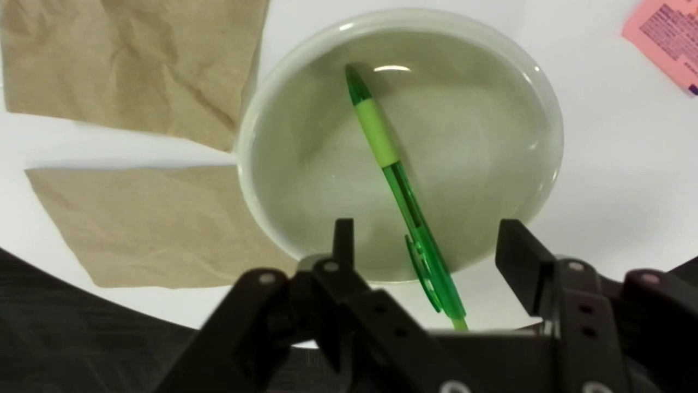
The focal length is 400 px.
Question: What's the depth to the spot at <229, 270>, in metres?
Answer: 0.284 metres

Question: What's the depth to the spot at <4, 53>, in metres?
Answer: 0.178 metres

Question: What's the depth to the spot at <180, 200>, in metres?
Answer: 0.248 metres

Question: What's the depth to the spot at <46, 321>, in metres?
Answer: 1.260 metres

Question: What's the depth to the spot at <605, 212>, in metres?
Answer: 0.252 metres

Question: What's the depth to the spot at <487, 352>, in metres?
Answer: 0.089 metres

